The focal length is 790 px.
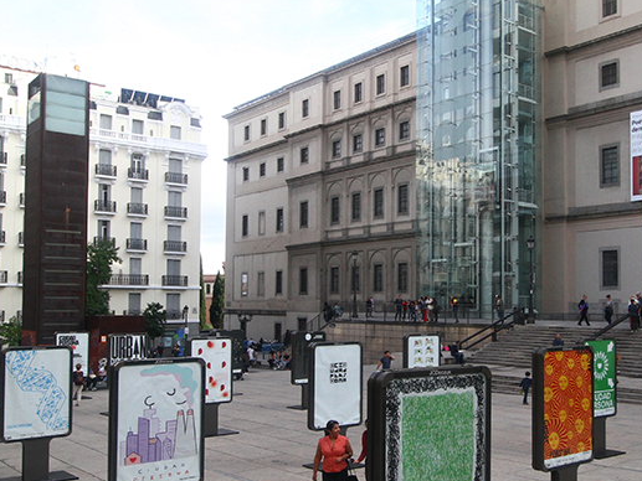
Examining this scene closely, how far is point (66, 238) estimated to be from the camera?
3125 centimetres

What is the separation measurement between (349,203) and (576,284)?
21.8 meters

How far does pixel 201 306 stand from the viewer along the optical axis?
238 feet

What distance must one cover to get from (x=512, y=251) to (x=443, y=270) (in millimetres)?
4985

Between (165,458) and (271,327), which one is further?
(271,327)

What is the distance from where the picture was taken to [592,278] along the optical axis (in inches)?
1566

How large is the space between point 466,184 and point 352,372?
99.0 feet

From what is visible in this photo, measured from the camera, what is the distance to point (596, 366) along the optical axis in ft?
44.4

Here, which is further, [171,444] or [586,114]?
[586,114]

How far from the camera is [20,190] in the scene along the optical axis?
60862mm

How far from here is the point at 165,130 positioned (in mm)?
67176

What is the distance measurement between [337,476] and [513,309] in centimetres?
3192

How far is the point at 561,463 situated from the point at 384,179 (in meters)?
46.7

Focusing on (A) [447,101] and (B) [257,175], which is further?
(B) [257,175]

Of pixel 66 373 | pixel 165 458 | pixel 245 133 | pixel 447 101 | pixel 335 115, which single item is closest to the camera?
pixel 165 458

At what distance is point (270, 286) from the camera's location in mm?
67090

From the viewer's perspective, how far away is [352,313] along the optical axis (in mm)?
55269

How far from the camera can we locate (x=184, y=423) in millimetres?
9381

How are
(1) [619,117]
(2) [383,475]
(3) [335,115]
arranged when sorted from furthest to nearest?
(3) [335,115] → (1) [619,117] → (2) [383,475]

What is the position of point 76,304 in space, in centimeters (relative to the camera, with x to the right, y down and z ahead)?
(-911, 245, 3152)

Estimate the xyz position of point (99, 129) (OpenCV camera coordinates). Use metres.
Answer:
(-16.61, -8.47, 63.80)

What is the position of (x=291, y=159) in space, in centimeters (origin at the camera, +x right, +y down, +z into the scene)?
(-226, -663, 6577)

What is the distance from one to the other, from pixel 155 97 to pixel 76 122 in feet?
141
